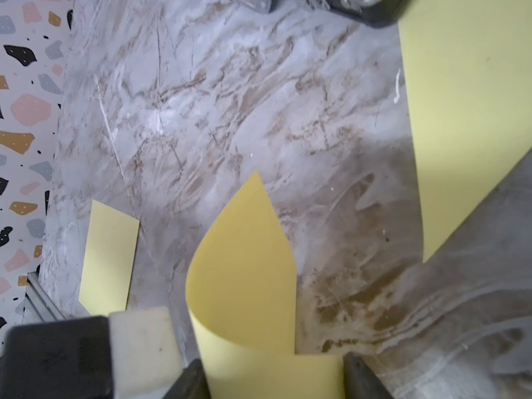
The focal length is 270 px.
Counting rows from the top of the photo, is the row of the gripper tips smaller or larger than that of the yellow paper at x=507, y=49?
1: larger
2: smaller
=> 1: larger
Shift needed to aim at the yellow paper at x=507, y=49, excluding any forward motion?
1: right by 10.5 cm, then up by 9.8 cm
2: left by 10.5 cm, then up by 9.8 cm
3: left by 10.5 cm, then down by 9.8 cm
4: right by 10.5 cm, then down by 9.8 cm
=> 1: right by 10.5 cm, then up by 9.8 cm
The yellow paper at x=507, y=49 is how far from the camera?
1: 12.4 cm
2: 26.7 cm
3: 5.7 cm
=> 1: 12.4 cm
